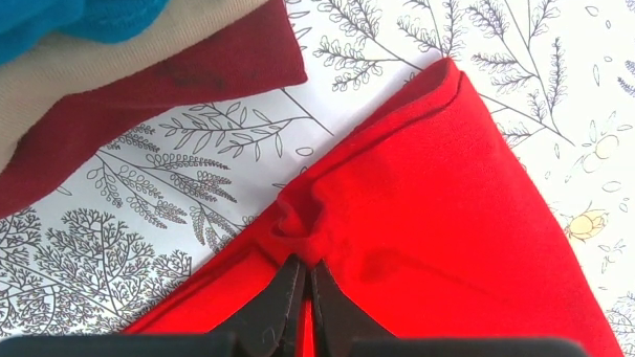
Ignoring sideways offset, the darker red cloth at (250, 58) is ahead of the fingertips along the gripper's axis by 22 mm.
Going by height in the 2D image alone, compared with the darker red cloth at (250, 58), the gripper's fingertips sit lower.
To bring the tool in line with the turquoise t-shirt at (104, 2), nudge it left.
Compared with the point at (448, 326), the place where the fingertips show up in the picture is higher.
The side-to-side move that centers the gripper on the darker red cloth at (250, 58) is 14 mm to the left.
